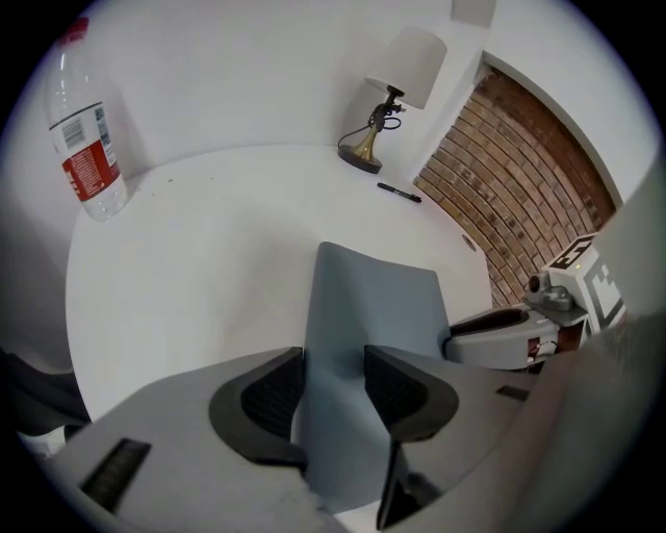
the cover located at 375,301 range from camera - 12.8 centimetres
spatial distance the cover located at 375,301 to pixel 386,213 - 20.1 centimetres
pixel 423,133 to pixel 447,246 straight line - 51.4 centimetres
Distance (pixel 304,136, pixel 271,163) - 18.4 centimetres
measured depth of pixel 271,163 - 24.0 centimetres
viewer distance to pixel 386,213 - 27.1 centimetres
